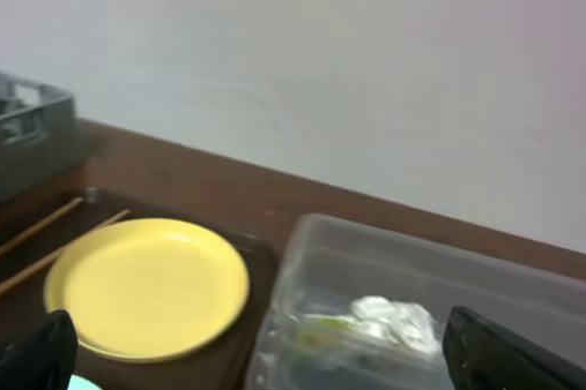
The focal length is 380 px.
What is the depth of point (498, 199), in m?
0.544
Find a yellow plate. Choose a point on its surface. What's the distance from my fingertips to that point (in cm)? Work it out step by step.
Where the fingertips would meet: pixel (251, 343), depth ≈ 9.5 cm
Yellow plate: pixel (146, 282), depth ≈ 38.0 cm
Ahead = object depth - fingertip depth = 38.0 - 9.5 = 28.5 cm
Right of the fingertips ≈ -10.7 cm
Down from the fingertips ≈ 4.2 cm
Distance = √(ahead² + right² + down²) = √(28.5² + (-10.7)² + 4.2²) = 30.7 cm
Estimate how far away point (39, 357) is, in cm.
8.1
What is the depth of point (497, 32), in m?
0.453
